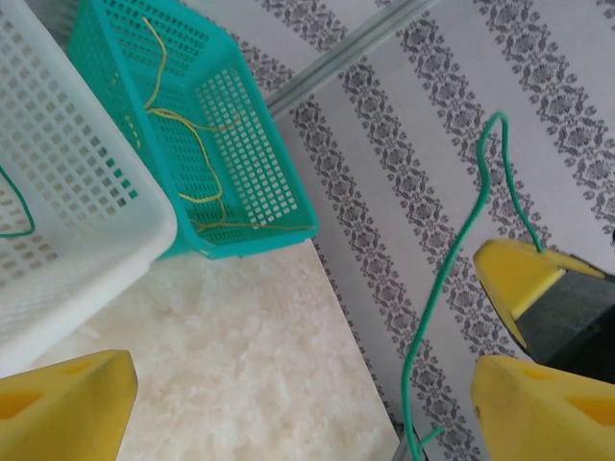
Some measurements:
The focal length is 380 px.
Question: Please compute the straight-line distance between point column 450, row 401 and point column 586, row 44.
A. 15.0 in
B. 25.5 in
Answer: B

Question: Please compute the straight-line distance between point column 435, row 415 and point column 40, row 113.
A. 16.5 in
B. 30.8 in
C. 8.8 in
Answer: B

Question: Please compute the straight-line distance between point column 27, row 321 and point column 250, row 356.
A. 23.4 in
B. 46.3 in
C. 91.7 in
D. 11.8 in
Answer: D

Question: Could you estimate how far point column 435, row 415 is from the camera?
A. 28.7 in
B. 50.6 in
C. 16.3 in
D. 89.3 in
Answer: A

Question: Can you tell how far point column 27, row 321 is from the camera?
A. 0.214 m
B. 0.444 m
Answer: A

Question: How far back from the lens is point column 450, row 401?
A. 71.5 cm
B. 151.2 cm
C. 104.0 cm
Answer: A

